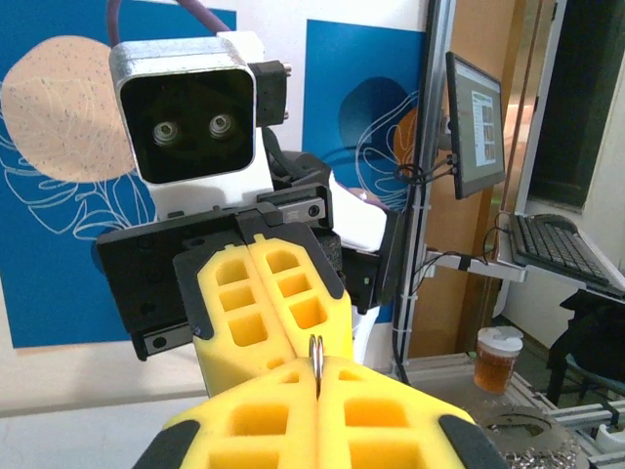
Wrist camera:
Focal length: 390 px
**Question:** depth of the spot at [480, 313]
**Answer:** 115.4cm

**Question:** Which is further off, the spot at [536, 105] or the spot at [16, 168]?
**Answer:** the spot at [536, 105]

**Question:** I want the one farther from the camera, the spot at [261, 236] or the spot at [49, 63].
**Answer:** the spot at [49, 63]

